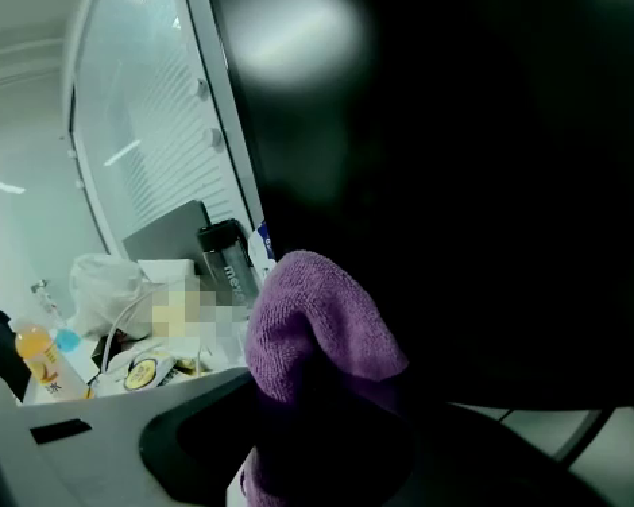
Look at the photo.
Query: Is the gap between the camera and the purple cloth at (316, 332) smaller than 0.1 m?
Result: yes
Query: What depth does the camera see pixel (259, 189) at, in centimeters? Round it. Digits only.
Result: 10
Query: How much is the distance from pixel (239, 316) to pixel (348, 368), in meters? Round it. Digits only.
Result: 0.23
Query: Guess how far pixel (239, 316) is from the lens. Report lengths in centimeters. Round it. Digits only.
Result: 28
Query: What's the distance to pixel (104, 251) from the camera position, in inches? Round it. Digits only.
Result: 54
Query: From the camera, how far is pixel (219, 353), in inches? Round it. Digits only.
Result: 9
